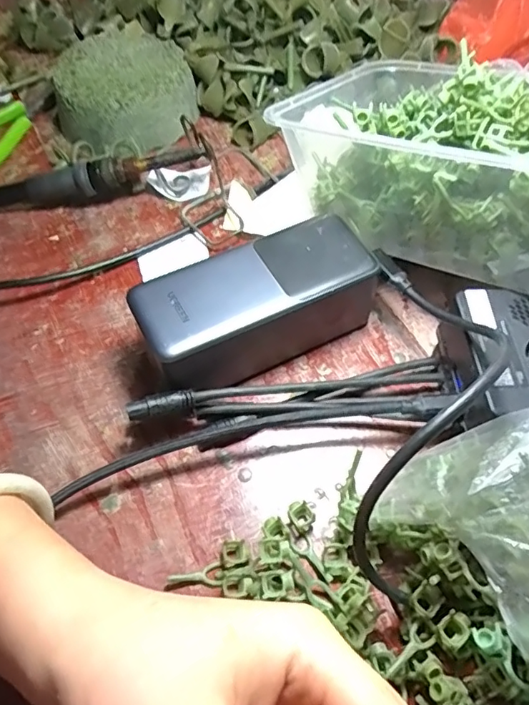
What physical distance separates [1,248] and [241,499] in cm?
23.9

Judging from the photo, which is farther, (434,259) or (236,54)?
(236,54)

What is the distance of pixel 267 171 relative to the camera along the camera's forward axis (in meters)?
0.402

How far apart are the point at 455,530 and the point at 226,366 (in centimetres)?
14.4

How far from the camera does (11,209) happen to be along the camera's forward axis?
1.220 feet

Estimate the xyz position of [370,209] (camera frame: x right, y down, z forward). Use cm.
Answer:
(6.3, -8.5, 31.6)

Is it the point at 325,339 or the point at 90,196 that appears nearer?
the point at 325,339

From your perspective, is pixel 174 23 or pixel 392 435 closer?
pixel 392 435

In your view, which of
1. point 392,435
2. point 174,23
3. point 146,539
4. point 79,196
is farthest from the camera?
point 174,23

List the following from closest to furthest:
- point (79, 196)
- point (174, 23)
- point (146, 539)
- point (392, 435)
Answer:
point (146, 539) < point (392, 435) < point (79, 196) < point (174, 23)

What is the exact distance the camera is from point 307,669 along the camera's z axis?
0.491ft

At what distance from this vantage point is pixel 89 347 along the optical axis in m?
0.316

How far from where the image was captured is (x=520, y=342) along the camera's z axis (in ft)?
0.847

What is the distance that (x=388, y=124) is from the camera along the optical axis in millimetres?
287

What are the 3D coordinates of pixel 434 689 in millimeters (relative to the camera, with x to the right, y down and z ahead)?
(66, 131, 207)

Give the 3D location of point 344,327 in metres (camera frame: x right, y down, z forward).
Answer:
(0.047, -0.015, 0.315)

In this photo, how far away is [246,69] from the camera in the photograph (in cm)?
40.9

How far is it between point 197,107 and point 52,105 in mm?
123

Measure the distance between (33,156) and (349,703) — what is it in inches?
16.40

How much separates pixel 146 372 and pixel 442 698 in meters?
0.207

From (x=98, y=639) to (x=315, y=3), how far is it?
0.469 m

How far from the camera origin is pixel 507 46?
39.7 centimetres

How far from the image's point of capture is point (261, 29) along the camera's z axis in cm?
43.8
